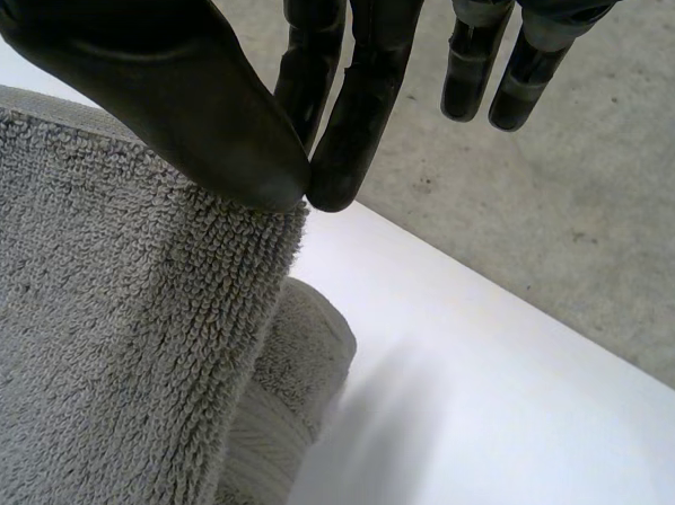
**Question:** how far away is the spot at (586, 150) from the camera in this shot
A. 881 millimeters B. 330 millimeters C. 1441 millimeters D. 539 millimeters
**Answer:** D. 539 millimeters

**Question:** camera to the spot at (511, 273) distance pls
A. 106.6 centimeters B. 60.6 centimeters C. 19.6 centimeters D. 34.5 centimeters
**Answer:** B. 60.6 centimeters

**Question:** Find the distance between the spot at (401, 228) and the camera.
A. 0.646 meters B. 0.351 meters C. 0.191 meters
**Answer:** A. 0.646 meters

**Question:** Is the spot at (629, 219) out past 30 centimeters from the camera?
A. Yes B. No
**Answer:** A. Yes

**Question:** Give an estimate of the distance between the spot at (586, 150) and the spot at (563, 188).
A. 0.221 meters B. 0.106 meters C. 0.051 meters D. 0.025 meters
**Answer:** C. 0.051 meters

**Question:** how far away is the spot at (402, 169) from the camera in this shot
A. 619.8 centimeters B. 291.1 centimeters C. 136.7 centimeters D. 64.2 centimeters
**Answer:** D. 64.2 centimeters

